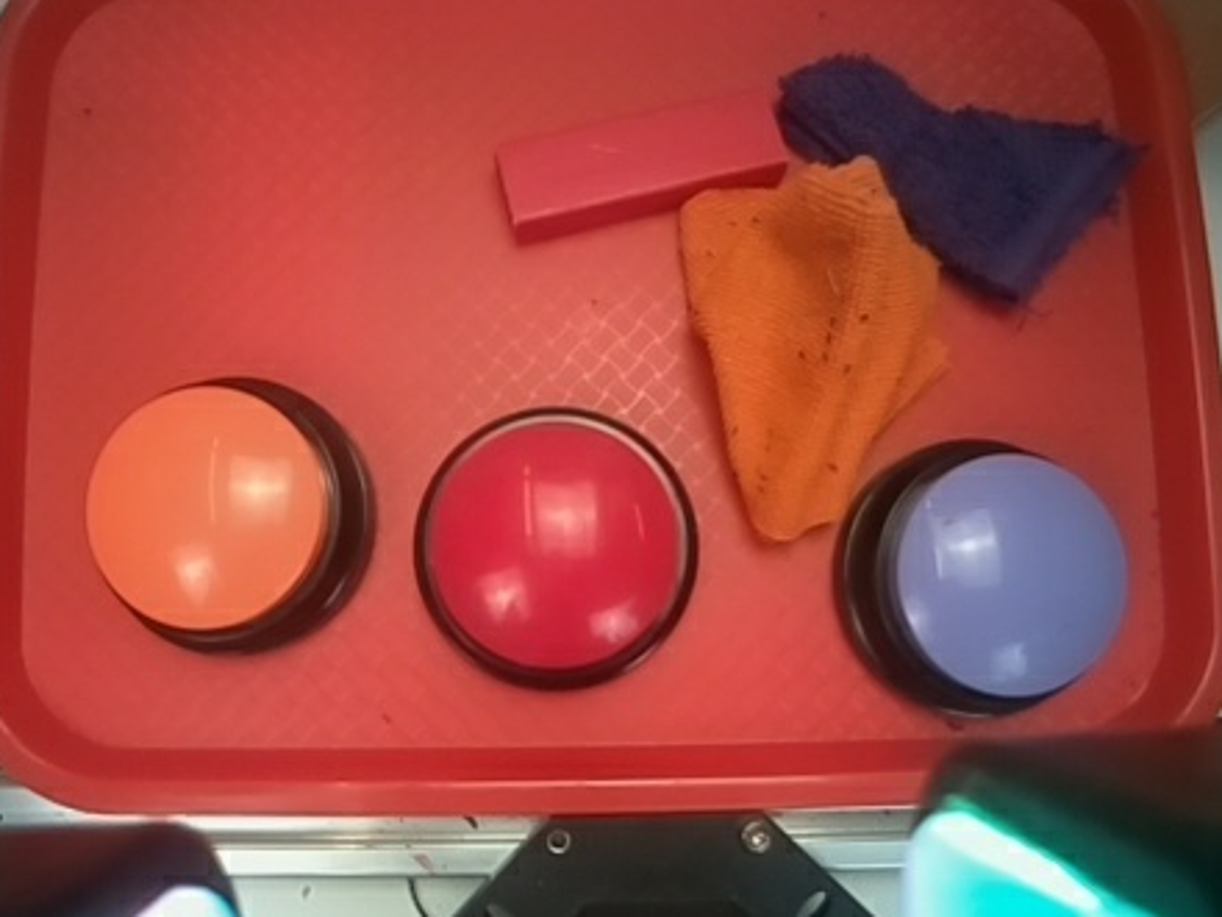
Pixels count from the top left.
Need depth of the orange button located at (x=215, y=512) from the camera. Answer in meters. Answer in JSON. -> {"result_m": 0.263}
the orange cloth rag located at (x=812, y=290), width
Answer in meters. Answer in JSON. -> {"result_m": 0.068}
How wide is the orange button located at (x=215, y=512) where the fingers would close on it? Answer in meters. Answer in JSON. -> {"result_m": 0.070}
